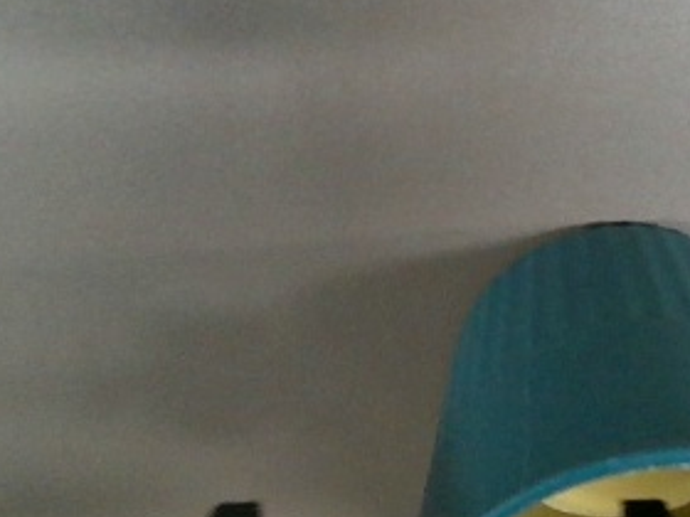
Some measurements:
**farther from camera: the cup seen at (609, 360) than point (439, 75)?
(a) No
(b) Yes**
(a) No

